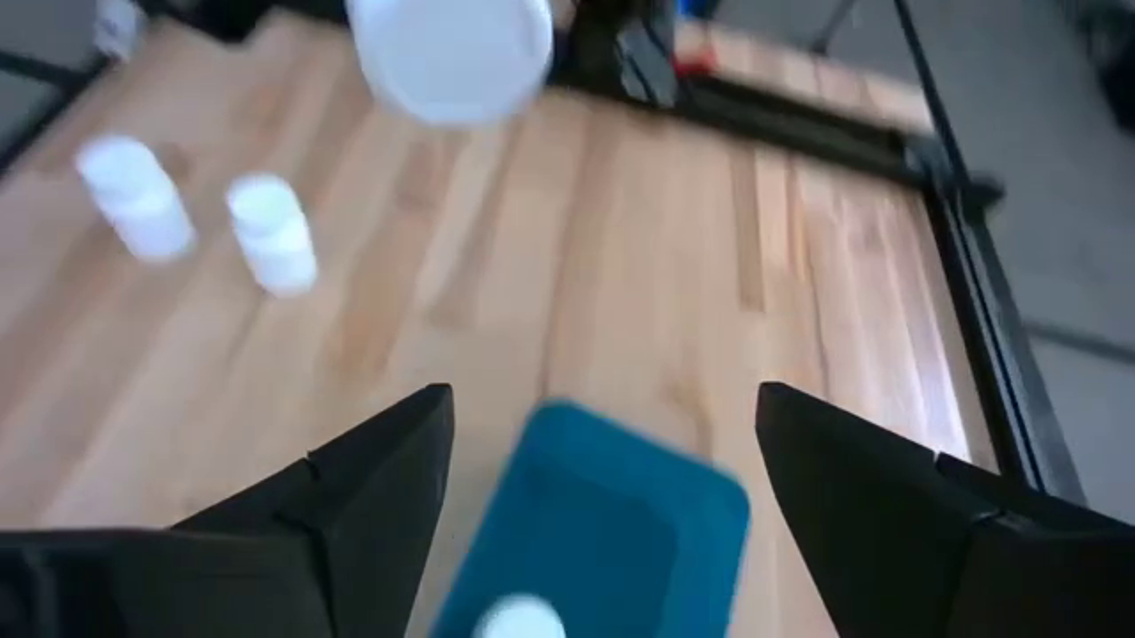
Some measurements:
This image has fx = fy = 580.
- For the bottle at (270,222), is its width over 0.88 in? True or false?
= True.
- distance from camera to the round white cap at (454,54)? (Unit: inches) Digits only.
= 4.2
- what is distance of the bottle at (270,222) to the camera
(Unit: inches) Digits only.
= 12.8
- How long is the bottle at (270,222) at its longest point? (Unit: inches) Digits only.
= 3.2
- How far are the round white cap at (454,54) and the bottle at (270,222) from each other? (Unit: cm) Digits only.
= 26.4
